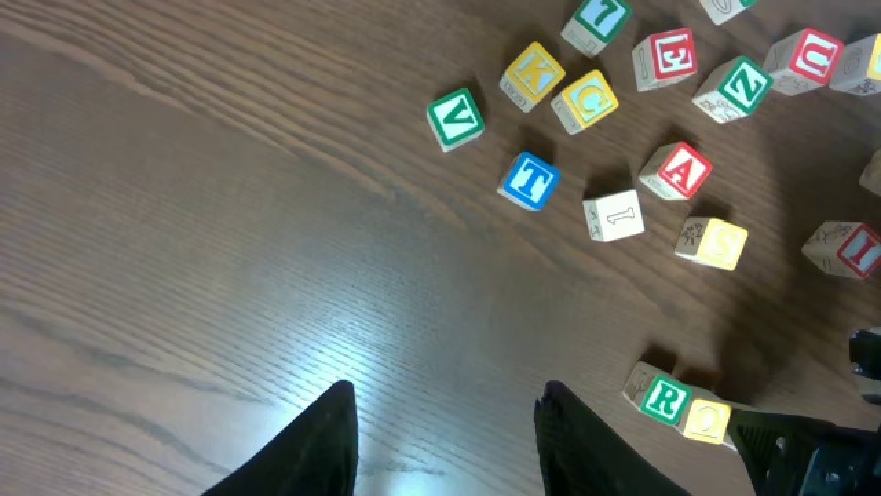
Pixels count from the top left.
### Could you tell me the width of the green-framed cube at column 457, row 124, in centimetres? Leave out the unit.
3.3

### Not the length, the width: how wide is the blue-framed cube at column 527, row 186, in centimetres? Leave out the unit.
3.3

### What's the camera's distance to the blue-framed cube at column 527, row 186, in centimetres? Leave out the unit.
30.1

